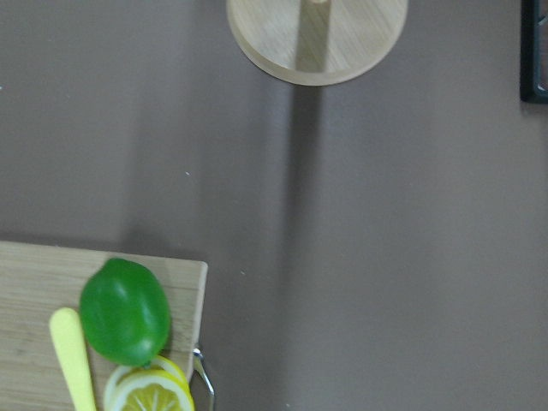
Q: distance between the surface at <140, 354> and the surface at <158, 395>?
Options: 7.8 cm | 0.8 cm | 1.8 cm | 3.7 cm
3.7 cm
From this vantage point, how far off is the surface at <43, 314>?
Options: 29.0 cm | 71.6 cm | 45.6 cm | 18.5 cm
29.0 cm
Estimate how far from the lens the surface at <158, 395> is.
Options: 40.1 cm | 26.5 cm
26.5 cm
What's the depth to the surface at <219, 256>?
Options: 31.0 cm | 7.2 cm | 14.9 cm
31.0 cm
Range to the surface at <306, 177>?
Options: 7.5 cm | 65.0 cm | 31.6 cm | 15.4 cm
31.6 cm
From the surface at <43, 314>, how far is the surface at <18, 313>?
Options: 4.0 cm | 0.9 cm | 1.9 cm | 0.4 cm
1.9 cm
Looking at this photo, what's the depth of the surface at <140, 354>?
Options: 44.9 cm | 25.0 cm
25.0 cm
In this picture, how far from the camera is the surface at <181, 343>?
Options: 13.6 cm | 41.3 cm | 28.5 cm | 19.7 cm
28.5 cm
